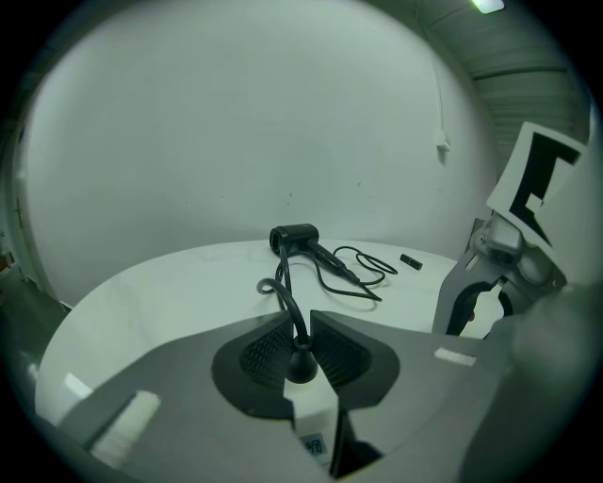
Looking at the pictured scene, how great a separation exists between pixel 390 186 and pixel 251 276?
56.9cm

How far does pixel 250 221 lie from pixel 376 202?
45.5 centimetres

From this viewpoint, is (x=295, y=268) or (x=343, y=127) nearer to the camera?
(x=295, y=268)

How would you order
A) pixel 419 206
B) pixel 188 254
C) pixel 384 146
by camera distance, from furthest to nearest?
1. pixel 419 206
2. pixel 384 146
3. pixel 188 254

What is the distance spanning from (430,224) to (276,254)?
823 mm

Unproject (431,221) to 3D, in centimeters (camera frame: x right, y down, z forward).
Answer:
(71.9, -10.9, 61.1)

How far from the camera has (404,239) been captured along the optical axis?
59.9cm

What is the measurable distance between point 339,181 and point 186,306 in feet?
1.597

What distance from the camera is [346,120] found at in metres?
0.356

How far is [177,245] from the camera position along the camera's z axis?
38.0 centimetres

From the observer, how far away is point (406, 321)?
0.572ft

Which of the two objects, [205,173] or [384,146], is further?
[384,146]

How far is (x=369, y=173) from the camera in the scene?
1.448 ft

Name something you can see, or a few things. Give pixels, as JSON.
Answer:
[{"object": "black plug", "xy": [300, 367]}]

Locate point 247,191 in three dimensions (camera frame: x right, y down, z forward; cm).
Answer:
(-15.3, -14.4, 38.0)

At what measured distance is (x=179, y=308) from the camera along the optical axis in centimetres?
14.6

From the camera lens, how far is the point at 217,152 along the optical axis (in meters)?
0.318

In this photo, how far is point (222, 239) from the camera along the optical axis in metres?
0.412
